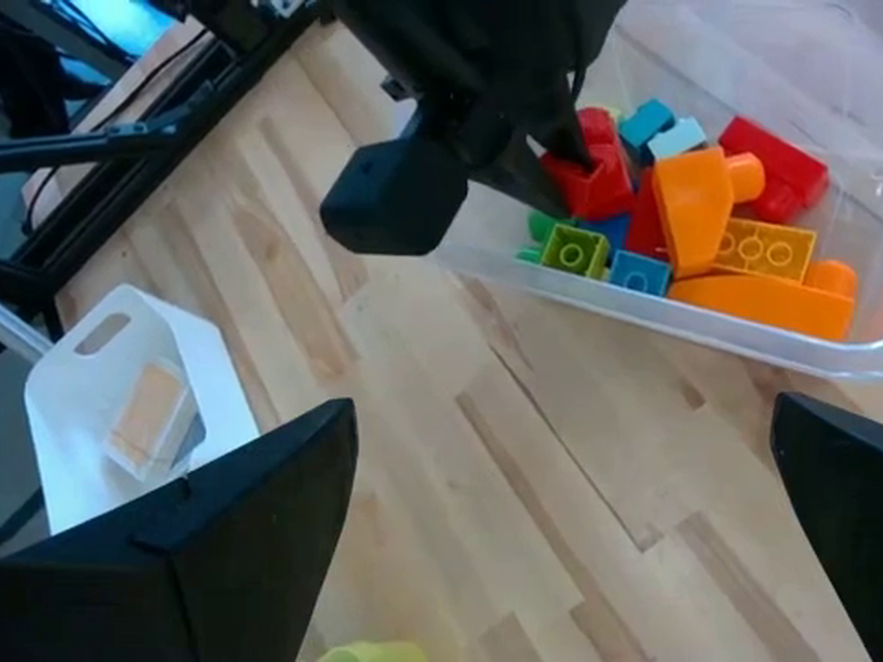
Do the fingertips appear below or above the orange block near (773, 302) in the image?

below

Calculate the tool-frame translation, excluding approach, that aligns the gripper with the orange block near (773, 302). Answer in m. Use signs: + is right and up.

0.123, -0.042

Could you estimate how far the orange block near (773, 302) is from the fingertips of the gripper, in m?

0.246

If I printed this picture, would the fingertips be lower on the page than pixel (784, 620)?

no

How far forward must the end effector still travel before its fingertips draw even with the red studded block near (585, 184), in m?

0.216

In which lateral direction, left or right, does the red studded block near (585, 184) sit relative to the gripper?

right

